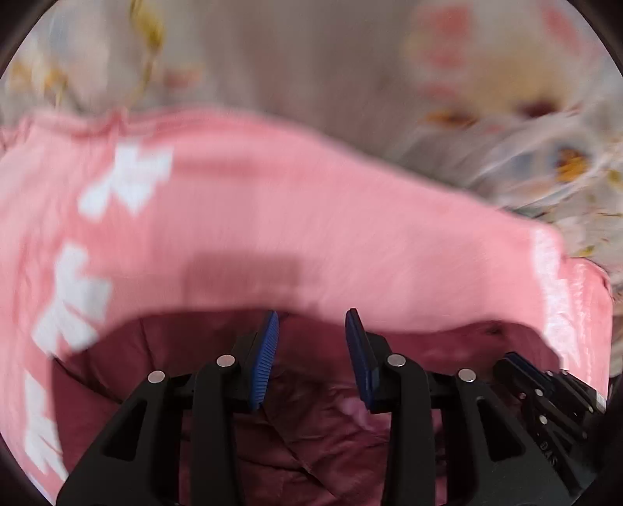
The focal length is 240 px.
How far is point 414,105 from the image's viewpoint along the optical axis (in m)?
0.17

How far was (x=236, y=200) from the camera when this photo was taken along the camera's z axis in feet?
0.60

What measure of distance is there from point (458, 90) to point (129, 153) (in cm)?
31.1

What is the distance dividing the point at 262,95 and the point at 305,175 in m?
0.09

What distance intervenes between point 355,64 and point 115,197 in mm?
233

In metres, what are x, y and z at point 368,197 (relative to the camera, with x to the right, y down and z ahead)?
(0.049, -0.045, 0.198)

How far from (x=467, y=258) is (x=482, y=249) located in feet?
0.09

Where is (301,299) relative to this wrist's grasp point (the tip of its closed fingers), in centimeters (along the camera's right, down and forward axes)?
(-0.7, -0.1, 3.6)

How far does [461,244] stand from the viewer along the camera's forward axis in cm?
19.4

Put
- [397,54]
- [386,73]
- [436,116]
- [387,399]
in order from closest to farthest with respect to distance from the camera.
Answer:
1. [387,399]
2. [397,54]
3. [386,73]
4. [436,116]

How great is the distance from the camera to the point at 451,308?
178 millimetres

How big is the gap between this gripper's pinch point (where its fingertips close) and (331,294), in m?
0.04

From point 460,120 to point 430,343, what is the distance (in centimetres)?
19.9

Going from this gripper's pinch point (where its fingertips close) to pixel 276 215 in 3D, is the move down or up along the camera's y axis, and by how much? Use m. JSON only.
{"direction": "up", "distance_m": 0.062}

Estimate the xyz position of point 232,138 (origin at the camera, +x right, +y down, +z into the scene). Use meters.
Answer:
(-0.075, -0.105, 0.199)

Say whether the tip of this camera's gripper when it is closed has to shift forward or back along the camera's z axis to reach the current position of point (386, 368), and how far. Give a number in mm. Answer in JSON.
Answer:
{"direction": "back", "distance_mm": 57}

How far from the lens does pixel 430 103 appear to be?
0.16m

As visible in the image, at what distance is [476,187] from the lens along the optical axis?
0.823ft

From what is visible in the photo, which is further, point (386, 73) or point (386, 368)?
point (386, 73)

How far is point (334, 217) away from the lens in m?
0.19

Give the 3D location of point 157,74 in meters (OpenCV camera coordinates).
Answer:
(-0.155, -0.177, 0.151)

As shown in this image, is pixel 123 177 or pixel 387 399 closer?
pixel 387 399

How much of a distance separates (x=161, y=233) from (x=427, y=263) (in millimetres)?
217

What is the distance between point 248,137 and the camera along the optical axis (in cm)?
20.2

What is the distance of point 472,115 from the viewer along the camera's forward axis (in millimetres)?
156

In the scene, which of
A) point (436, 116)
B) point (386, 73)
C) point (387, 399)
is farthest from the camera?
point (436, 116)

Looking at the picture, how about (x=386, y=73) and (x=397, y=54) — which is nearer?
(x=397, y=54)
